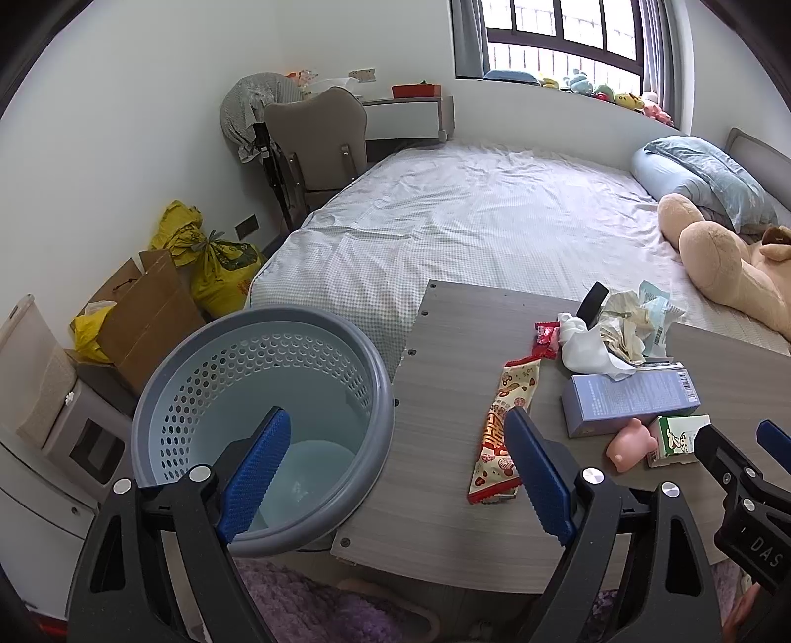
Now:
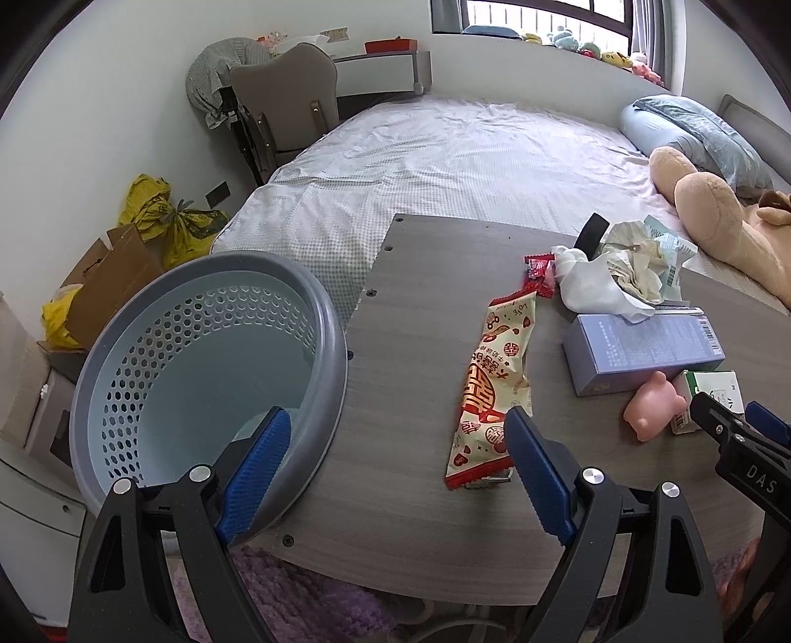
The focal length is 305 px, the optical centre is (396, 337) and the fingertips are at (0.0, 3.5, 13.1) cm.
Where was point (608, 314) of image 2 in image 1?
[597, 374]
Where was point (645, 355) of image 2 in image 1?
[624, 406]
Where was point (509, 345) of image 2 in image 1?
[519, 399]
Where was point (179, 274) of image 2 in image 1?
[235, 319]
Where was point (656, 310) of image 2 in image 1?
[639, 368]
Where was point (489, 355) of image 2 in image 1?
[503, 407]
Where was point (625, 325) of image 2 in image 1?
[610, 382]
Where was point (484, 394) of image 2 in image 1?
[498, 435]
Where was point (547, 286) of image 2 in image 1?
[552, 349]
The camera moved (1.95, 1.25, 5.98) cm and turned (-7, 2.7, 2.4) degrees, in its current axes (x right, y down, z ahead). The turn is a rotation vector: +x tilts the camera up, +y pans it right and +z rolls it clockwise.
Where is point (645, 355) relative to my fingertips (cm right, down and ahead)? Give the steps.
In image 1: (624, 406)
Lens distortion: noticeable, but triangulation still works here
With the camera's turn undone = (624, 406) rotated by (7, -2.7, -2.4) degrees = (600, 357)
Parallax in x = 600 - 645 = -45 px
Pixels from centre = 600 - 396 = 204 px
Depth = (focal length * move right - pixels from centre * move ahead) / parallax = (305 * 1.95 - 204 * 5.98) / (-45) = (594.75 - 1219.92) / (-45) = -625.17 / (-45) = 13.9 cm
Right of the camera ≈ 15.1 cm
Down from the camera ≈ 1.1 cm
From the fingertips = (right, down, depth) - fingertips = (15.1, 1.1, 13.9) - (0.0, 3.5, 13.1) = (15.1, -2.4, 0.8) cm
Is that point where the fingertips would close? no
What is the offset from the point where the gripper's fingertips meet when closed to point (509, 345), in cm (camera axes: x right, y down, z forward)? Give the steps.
In image 1: (519, 399)
Lens distortion: too large to triangulate
Depth by eye ≈ 17.0 cm
Right of the camera ≈ 6.6 cm
Down from the camera ≈ 0.5 cm
From the fingertips = (right, down, depth) - fingertips = (6.6, 0.5, 17.0) - (0.0, 3.5, 13.1) = (6.6, -3.0, 3.9) cm
Is that point where the fingertips would close? no
